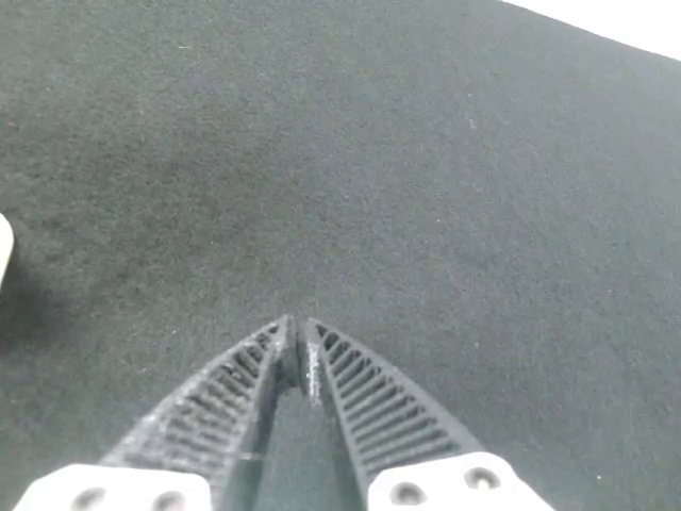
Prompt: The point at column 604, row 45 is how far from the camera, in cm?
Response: 41.1cm

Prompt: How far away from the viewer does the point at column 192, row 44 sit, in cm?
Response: 25.9cm

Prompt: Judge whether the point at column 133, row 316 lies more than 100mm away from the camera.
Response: yes

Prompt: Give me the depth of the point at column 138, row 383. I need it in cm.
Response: 16.3cm

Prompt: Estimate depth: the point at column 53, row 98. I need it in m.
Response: 0.210m

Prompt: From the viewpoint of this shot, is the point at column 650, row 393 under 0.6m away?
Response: yes

